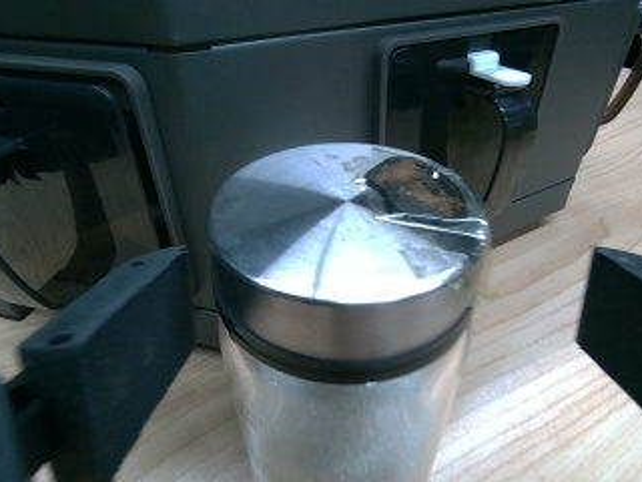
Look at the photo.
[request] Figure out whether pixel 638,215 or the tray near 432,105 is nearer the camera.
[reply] The tray near 432,105 is the nearer one.
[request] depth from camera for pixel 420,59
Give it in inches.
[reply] About 4.2 inches from the camera.
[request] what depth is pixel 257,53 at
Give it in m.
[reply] 0.086 metres.
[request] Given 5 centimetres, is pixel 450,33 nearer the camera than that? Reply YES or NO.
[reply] NO
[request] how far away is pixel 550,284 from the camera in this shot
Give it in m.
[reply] 0.152 metres, roughly.
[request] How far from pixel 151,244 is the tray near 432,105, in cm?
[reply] I get 7.8 centimetres.
